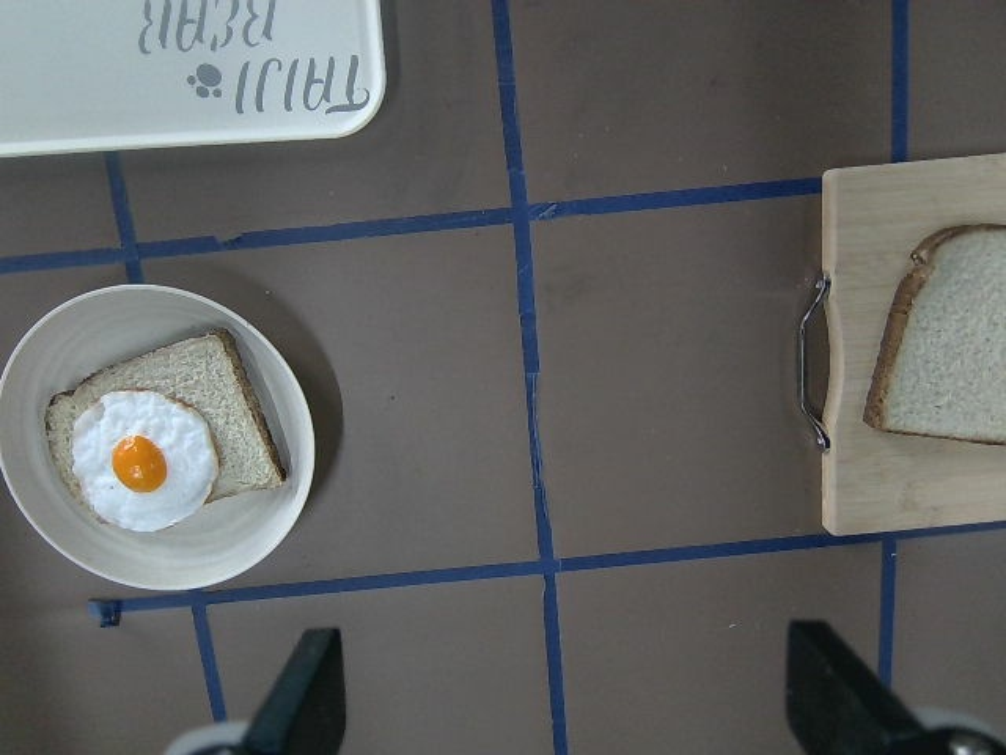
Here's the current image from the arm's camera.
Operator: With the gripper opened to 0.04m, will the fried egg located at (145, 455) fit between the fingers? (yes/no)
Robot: no
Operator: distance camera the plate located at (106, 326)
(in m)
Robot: 0.451m
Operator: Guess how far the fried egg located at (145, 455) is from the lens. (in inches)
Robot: 17.8in
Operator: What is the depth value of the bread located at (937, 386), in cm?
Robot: 45.4cm
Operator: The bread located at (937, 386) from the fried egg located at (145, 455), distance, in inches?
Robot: 19.4in
